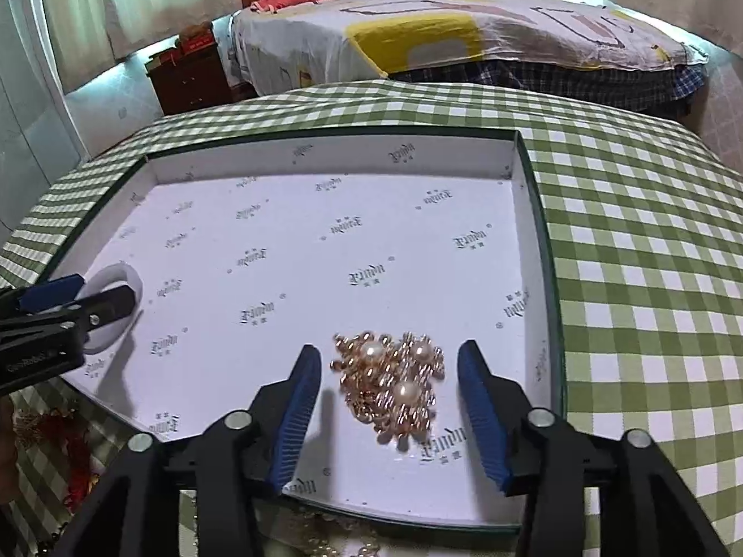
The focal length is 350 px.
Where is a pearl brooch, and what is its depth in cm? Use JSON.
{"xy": [391, 385], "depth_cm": 12.6}
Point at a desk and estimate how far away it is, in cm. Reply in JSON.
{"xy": [682, 275], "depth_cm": 15.2}
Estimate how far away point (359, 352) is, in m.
0.140
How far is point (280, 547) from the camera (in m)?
0.093
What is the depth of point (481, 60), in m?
0.475
